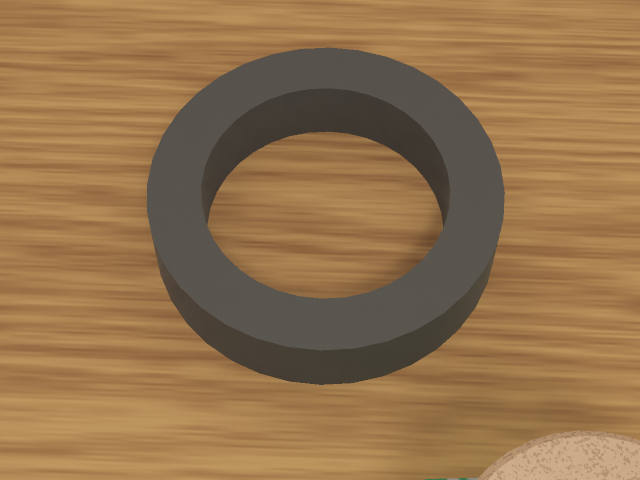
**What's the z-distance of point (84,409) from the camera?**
37.7 centimeters

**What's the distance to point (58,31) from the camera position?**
45.0 centimeters

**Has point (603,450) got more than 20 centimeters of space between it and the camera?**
Yes

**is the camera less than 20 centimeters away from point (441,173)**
No

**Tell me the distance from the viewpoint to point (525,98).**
43.5 centimeters

